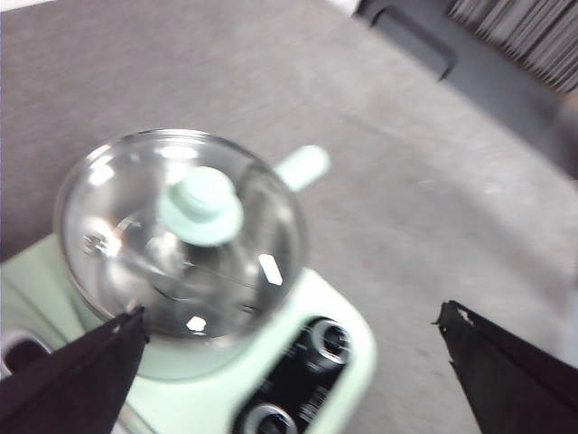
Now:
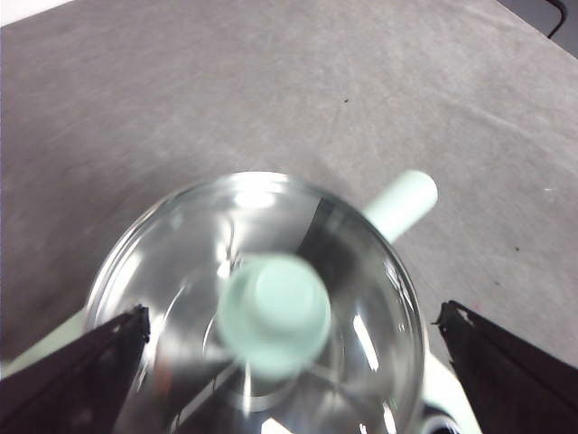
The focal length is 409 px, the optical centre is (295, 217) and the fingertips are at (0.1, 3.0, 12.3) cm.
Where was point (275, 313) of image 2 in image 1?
[201, 200]
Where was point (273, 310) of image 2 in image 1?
[199, 198]
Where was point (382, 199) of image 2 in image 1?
[286, 161]
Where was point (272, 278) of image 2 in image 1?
[199, 179]
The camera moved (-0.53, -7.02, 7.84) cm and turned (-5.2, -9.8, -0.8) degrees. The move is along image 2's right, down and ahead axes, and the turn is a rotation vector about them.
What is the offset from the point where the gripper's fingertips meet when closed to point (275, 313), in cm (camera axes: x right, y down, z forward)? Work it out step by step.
Same point in image 1: (201, 200)
Lens distortion: small
Without the rotation = (201, 200) rotated by (5.2, 9.8, 0.8) degrees = (273, 163)
Disparity in y = 163 - 313 = -150 px
Pixels from centre = 163 - 217 = -54 px
Depth = (focal length × move down - pixels from centre × move ahead) / disparity = (409 × (-7.02) - (-54) × 7.84) / (-150) = (-2871.18 - (-423.36)) / (-150) = -2447.82 / (-150) = 16.3 cm
Right of the camera = (x - centre x) × depth / focal length = (275 - 295) × 16.3 / 409 = -0.8 cm
Down from the camera = (y - centre y) × depth / focal length = (313 - 217) × 16.3 / 409 = 3.8 cm
From the fingertips = (right, down, depth) - fingertips = (-0.8, 3.8, 16.3) - (0.1, 3.0, 12.3) = (-0.9, 0.8, 4.0) cm
Between the fingers? no
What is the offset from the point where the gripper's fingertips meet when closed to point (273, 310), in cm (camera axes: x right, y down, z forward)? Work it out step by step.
Same point in image 1: (199, 198)
Lens distortion: small
Without the rotation = (199, 198) rotated by (5.2, 9.8, 0.8) degrees = (271, 161)
Disparity in y = 161 - 310 = -149 px
Pixels from centre = 161 - 217 = -56 px
Depth = (focal length × move down - pixels from centre × move ahead) / disparity = (409 × (-7.02) - (-56) × 7.84) / (-149) = (-2871.18 - (-439.04)) / (-149) = -2432.14 / (-149) = 16.3 cm
Right of the camera = (x - centre x) × depth / focal length = (273 - 295) × 16.3 / 409 = -0.9 cm
Down from the camera = (y - centre y) × depth / focal length = (310 - 217) × 16.3 / 409 = 3.7 cm
From the fingertips = (right, down, depth) - fingertips = (-0.9, 3.7, 16.3) - (0.1, 3.0, 12.3) = (-1.0, 0.7, 4.0) cm
Between the fingers? no
